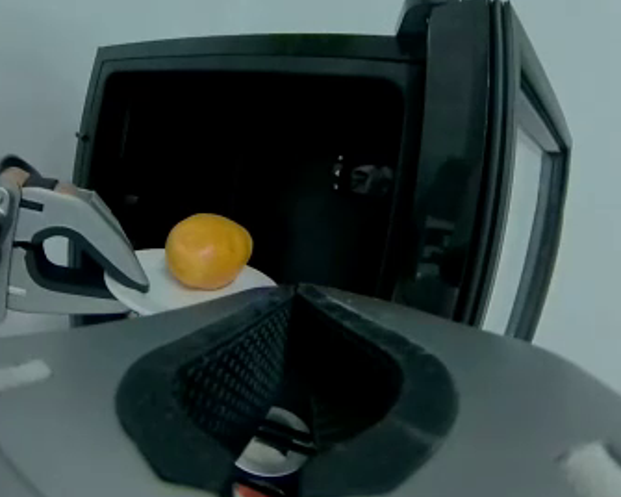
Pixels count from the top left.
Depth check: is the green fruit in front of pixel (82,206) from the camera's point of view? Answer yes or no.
I don't see any green fruit in this image.

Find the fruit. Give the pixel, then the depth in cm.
(210,251), 22.2 centimetres

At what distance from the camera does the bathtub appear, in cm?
This photo doesn't show any bathtub.

